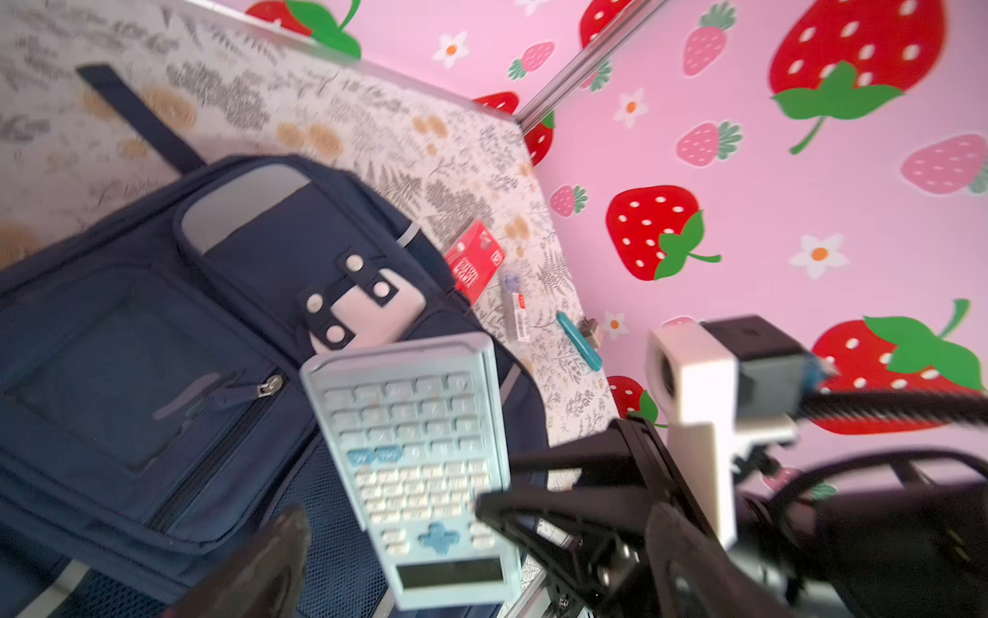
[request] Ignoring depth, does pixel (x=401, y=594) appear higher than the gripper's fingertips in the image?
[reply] No.
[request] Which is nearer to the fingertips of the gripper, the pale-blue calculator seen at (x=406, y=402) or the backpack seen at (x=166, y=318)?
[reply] Comparing distances from the fingertips to the pale-blue calculator and to the backpack, the shorter one belongs to the pale-blue calculator.
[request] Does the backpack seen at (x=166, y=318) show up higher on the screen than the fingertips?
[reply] Yes.
